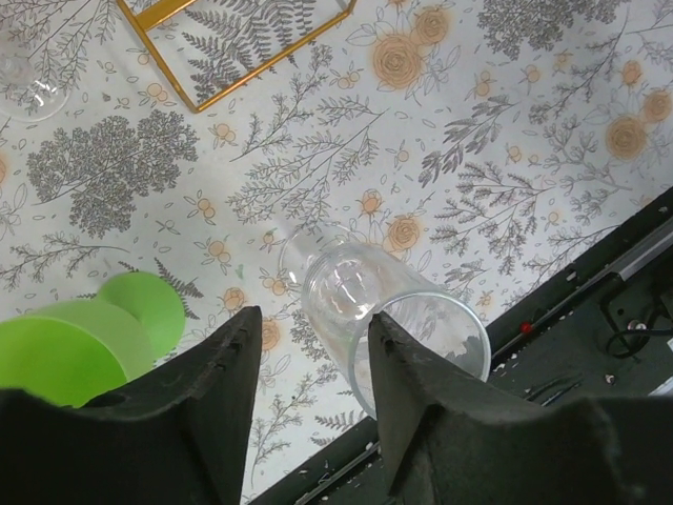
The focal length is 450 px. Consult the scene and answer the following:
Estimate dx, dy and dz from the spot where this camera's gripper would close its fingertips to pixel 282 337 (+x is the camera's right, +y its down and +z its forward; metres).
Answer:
(-0.039, 0.052, 0.233)

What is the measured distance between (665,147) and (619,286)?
0.133 m

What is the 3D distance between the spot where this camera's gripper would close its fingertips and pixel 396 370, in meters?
0.059

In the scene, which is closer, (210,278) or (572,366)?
(210,278)

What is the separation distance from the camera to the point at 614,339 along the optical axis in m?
0.421

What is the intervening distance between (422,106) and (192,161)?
194 mm

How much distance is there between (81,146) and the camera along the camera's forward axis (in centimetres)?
34.3

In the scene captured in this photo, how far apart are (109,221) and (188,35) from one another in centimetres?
15.9

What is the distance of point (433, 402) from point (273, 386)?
33.6 cm

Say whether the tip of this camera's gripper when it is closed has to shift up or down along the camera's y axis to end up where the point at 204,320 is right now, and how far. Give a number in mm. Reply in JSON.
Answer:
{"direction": "down", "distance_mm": 36}

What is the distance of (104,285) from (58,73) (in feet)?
0.545

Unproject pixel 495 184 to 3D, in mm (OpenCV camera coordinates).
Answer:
(138, -59, 398)

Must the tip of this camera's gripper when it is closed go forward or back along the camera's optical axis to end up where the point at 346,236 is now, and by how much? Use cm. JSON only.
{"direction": "forward", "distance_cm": 23.4}

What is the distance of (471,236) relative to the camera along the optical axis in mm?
399

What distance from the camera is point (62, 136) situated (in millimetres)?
340

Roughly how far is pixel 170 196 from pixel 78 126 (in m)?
0.087

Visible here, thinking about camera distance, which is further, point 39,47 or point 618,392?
point 618,392

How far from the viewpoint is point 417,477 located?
0.232ft

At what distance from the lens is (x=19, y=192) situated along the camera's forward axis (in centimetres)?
33.9

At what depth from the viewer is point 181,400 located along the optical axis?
0.231 ft

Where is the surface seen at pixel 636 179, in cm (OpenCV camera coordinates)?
(27.3, -6.7, 41.9)

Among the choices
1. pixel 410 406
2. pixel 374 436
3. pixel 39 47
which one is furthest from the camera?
pixel 374 436

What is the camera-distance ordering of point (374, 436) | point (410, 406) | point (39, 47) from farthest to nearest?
point (374, 436), point (39, 47), point (410, 406)

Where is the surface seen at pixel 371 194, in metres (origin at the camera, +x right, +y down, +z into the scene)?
(0.029, -0.049, 0.382)

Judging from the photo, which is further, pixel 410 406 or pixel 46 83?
pixel 46 83

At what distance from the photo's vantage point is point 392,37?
0.373m

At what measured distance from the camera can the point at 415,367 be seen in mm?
91
